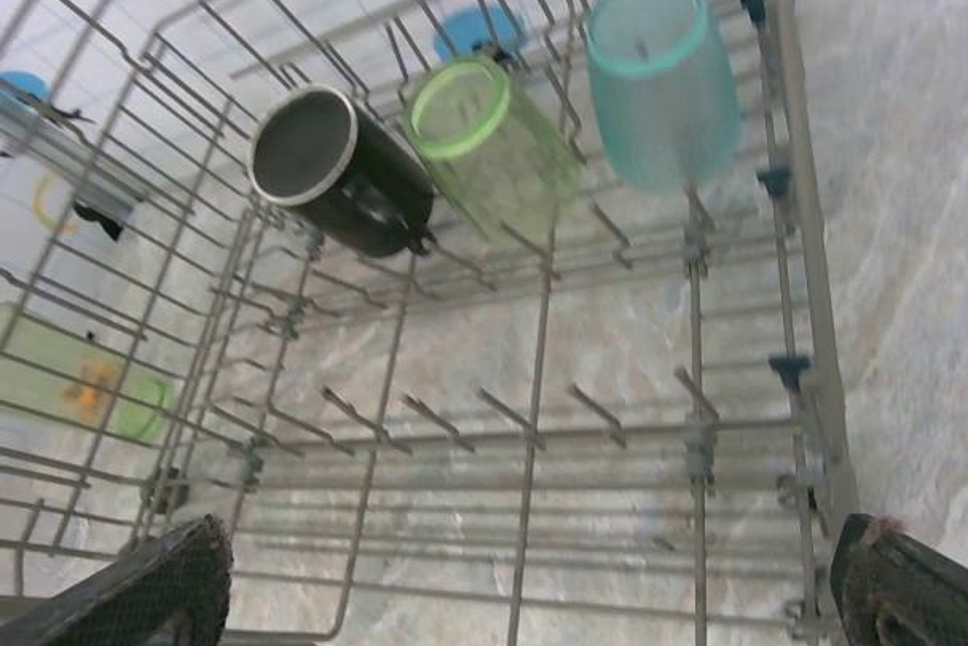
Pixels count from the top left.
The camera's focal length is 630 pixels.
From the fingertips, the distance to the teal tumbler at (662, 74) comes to 23.2 cm.
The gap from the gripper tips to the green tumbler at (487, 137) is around 26.2 cm.
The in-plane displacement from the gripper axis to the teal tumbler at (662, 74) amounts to 5.8 cm right and 5.2 cm up.
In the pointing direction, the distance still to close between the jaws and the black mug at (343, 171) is 29.3 cm.
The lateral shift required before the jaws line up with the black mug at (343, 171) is 10.6 cm left.
